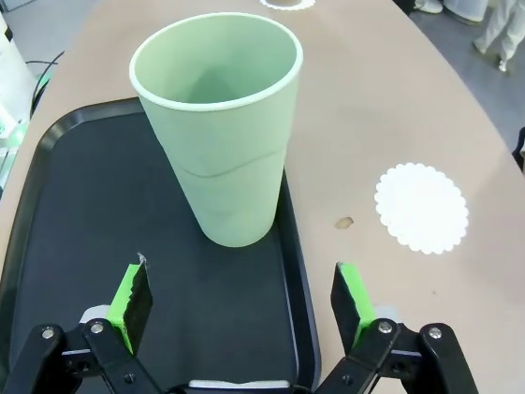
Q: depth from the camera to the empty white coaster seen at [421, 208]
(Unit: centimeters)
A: 27.9 cm
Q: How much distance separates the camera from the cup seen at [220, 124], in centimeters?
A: 14.1 cm
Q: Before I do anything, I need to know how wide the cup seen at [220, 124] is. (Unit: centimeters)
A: 7.4 cm
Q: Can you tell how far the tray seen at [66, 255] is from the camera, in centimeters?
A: 27.2 cm
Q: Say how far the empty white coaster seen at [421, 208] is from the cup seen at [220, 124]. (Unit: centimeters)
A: 23.0 cm
